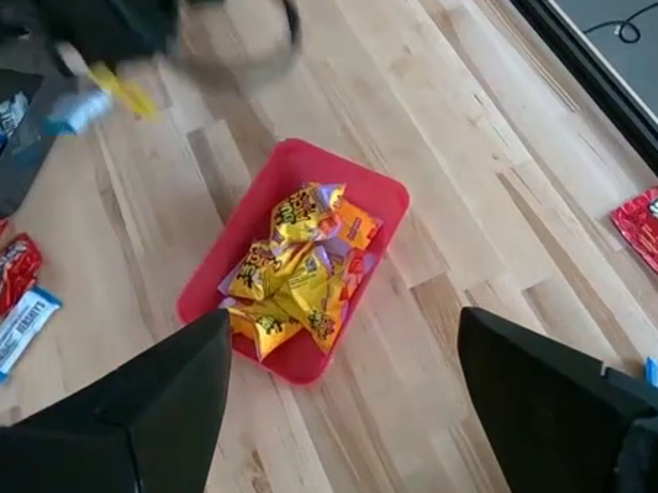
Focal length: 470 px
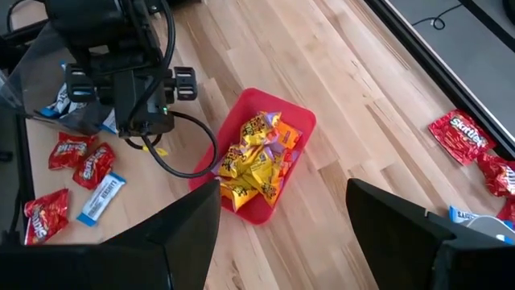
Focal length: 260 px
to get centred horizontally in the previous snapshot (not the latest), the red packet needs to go right.
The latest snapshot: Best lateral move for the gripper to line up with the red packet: right.
